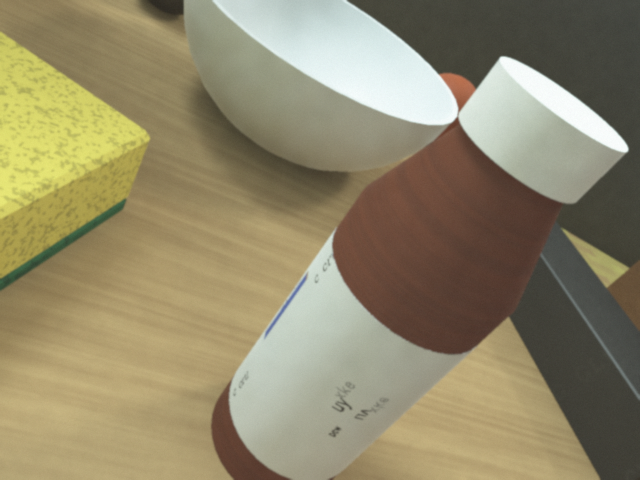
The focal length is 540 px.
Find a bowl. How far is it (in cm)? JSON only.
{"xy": [306, 102], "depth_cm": 24.2}
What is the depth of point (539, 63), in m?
2.475
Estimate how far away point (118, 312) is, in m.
0.181
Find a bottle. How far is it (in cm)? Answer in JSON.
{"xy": [411, 280], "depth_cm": 10.9}
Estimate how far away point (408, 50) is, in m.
0.362
